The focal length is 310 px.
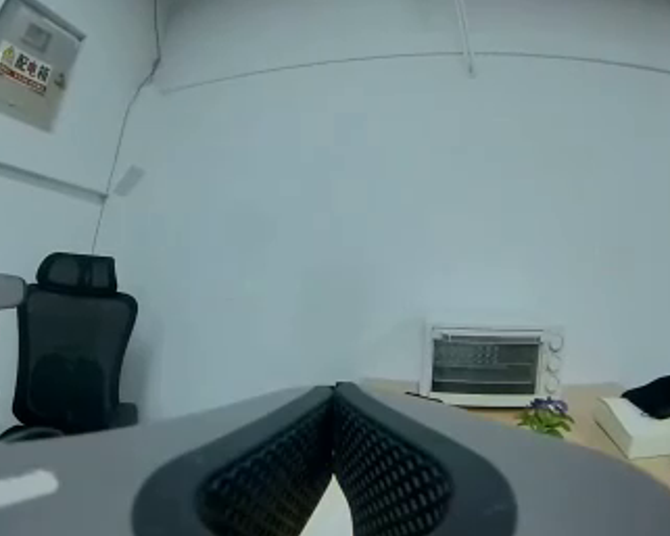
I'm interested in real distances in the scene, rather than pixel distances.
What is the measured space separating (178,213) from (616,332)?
76.58 inches

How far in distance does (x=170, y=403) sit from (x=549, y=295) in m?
1.714

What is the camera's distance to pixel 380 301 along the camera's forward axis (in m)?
1.182

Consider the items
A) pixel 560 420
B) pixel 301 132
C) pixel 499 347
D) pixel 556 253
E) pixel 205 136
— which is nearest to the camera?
pixel 560 420

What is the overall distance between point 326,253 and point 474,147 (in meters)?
0.720

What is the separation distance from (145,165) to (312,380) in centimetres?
137.1

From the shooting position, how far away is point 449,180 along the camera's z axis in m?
1.133

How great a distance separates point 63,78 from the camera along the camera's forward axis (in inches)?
40.87

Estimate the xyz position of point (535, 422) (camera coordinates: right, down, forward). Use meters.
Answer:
(0.400, 0.319, 0.550)

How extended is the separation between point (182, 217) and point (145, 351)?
0.698 metres

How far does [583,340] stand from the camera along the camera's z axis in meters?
0.997

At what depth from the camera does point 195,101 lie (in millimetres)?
1429

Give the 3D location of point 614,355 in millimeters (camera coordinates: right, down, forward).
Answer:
(1058, 359, 962)

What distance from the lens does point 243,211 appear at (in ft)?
4.361

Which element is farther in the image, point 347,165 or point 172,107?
point 172,107

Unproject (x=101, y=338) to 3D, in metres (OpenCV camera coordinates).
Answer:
(-0.923, 0.300, 1.086)

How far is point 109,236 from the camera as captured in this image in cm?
145.2

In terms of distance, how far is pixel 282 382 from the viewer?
1260mm

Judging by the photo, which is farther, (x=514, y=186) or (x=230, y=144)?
(x=230, y=144)

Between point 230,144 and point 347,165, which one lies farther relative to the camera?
point 230,144

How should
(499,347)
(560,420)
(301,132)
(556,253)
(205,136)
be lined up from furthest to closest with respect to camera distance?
(205,136) > (301,132) > (556,253) > (499,347) > (560,420)

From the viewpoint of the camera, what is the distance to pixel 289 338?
49.60 inches

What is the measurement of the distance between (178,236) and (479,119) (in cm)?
142.7
